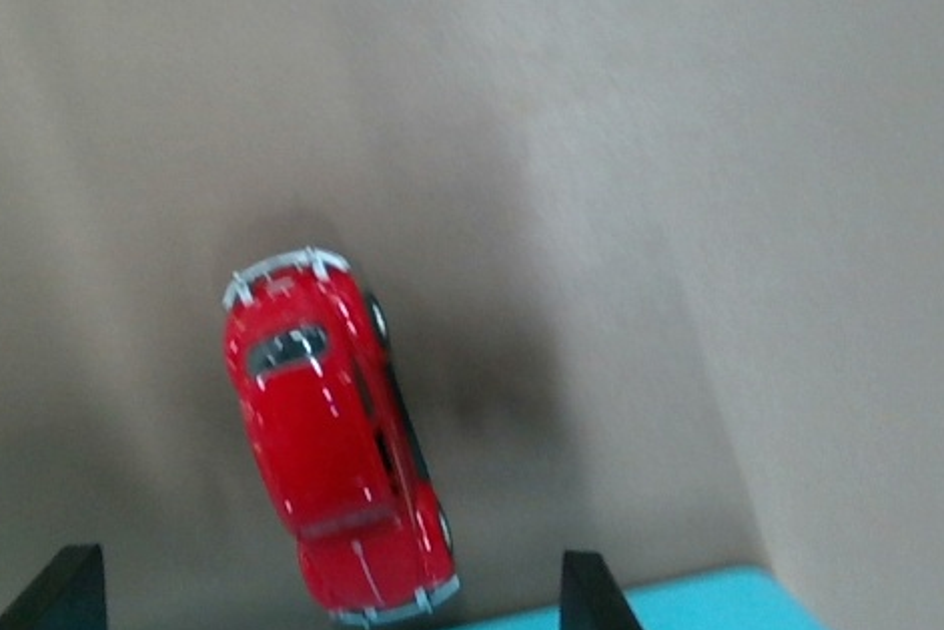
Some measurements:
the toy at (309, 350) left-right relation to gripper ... left
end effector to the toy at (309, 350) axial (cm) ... 5.7
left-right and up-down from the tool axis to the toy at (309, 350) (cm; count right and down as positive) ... (-1.1, -3.6)
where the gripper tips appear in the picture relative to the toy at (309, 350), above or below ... below
